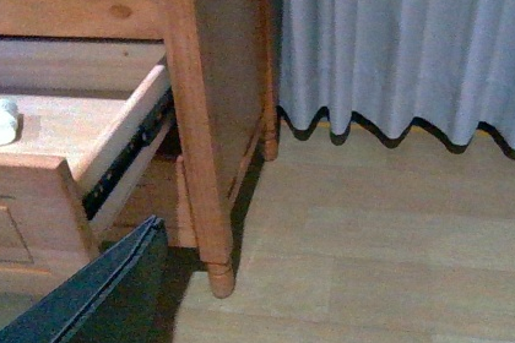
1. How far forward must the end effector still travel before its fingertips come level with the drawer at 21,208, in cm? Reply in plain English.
Projected onto the approach axis, the distance from the fingertips to the drawer at 21,208 comes to 18.6 centimetres.
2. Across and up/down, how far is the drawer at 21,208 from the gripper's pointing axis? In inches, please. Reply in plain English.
The alignment correction needed for the drawer at 21,208 in the end effector's frame is 8.6 inches to the left and 5.9 inches down.
